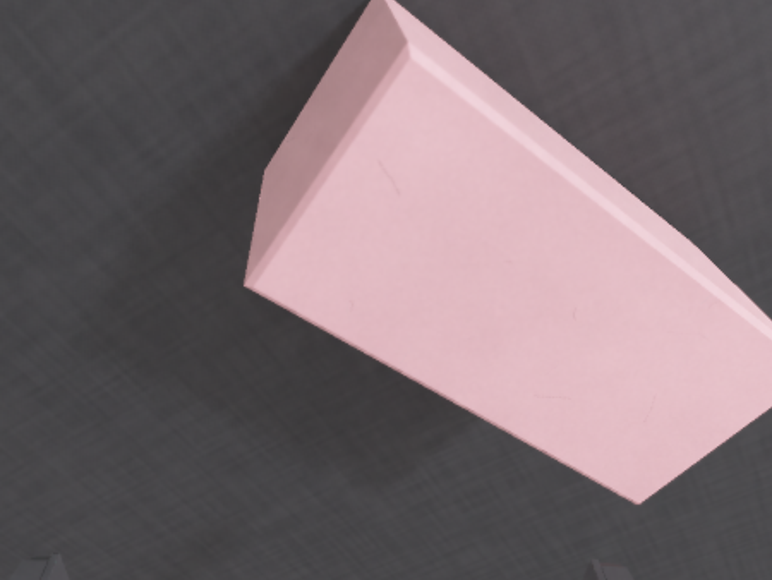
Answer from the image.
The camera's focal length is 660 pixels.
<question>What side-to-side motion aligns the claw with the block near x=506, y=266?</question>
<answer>3.1 cm to the right</answer>
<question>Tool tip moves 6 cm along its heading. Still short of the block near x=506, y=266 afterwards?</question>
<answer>no</answer>
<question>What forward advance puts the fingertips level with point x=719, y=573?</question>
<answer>8.7 cm</answer>
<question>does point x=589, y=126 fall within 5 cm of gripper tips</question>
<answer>no</answer>
